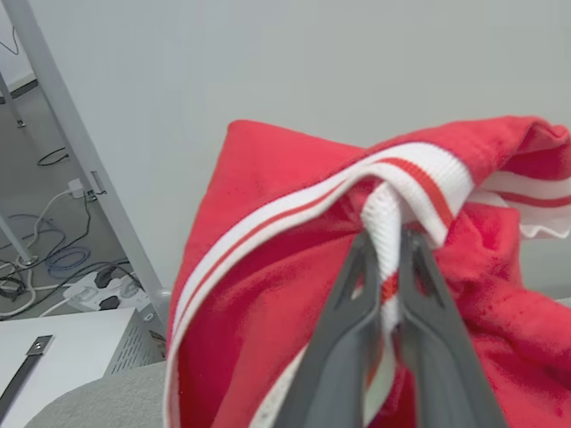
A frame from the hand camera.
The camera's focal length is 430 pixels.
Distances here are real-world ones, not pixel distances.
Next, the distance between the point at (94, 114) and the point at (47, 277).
83.0 centimeters
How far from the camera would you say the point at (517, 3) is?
39.4 centimeters
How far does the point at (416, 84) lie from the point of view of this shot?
45.9 centimeters
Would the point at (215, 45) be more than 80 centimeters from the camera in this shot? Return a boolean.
False
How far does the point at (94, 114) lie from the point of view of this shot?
54.0 centimeters
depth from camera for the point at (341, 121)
49.7 centimeters
